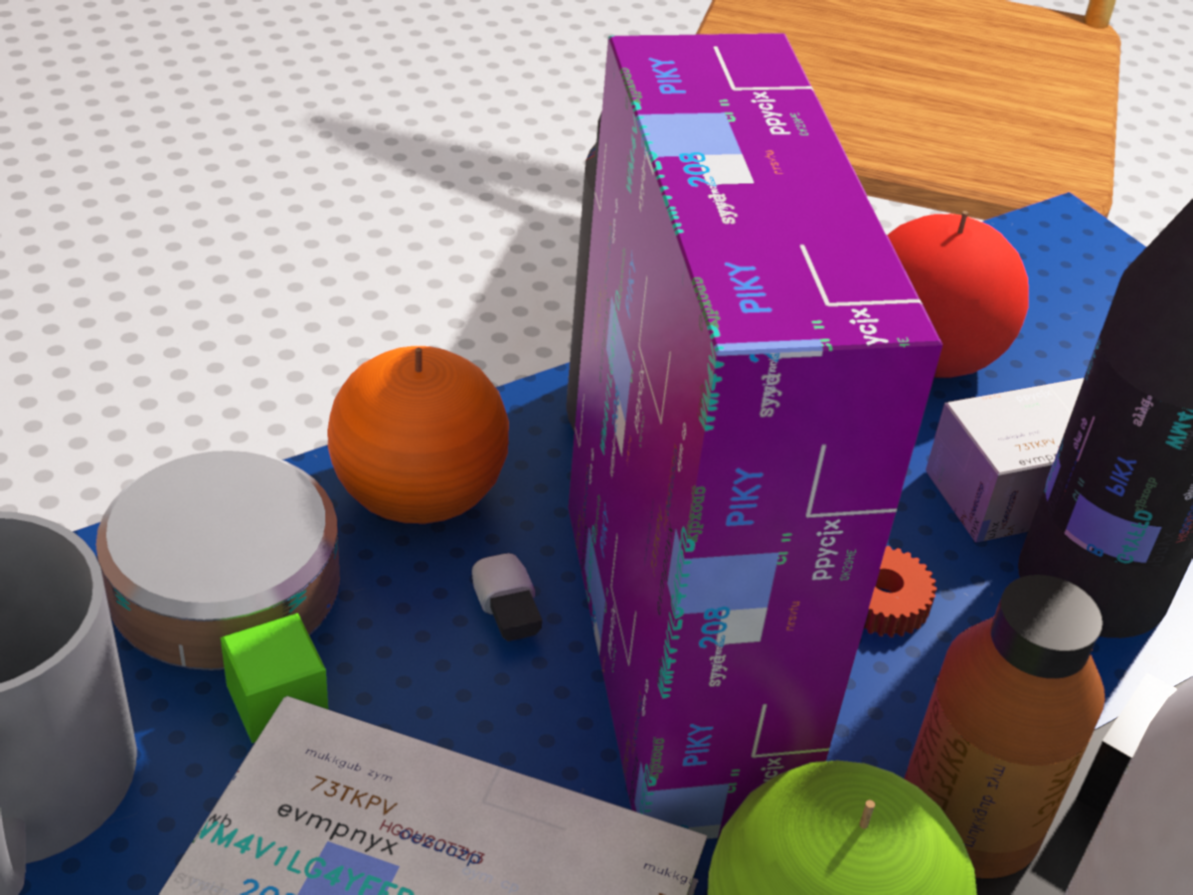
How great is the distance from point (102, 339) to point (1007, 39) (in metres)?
1.11

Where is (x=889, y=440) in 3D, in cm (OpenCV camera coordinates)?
(7.6, -0.2, 41.3)

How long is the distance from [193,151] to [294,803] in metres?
1.90

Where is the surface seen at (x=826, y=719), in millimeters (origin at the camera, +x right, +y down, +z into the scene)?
(71, 84, 493)

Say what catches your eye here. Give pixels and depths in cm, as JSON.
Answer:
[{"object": "box", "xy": [734, 417], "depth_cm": 39.8}, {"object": "bottle", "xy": [1012, 721], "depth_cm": 47.6}]

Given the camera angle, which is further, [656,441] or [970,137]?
[970,137]

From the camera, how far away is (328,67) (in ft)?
8.07

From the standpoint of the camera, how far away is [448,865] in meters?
0.48

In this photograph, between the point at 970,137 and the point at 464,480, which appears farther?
the point at 970,137

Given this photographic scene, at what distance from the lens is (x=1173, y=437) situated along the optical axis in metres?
0.54

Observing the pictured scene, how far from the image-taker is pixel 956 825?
1.678ft

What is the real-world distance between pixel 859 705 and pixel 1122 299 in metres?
0.17

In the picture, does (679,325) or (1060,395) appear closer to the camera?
(679,325)

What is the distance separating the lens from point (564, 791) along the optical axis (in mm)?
507

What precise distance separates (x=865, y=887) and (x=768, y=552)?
9.7 centimetres

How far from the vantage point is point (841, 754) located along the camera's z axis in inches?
21.98

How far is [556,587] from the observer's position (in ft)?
1.99

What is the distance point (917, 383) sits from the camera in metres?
0.40
